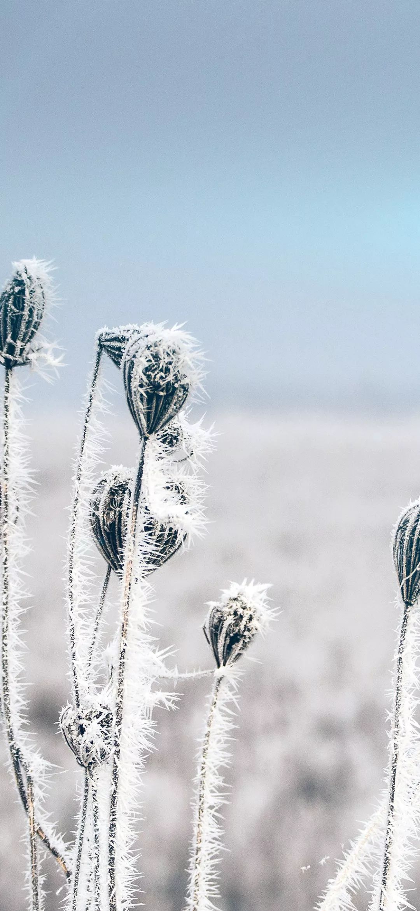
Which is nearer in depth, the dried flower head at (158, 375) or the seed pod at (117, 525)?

Looks like the dried flower head.

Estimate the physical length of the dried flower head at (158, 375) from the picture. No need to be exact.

It comes to about 4 cm.

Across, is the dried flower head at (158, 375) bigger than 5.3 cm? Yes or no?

no

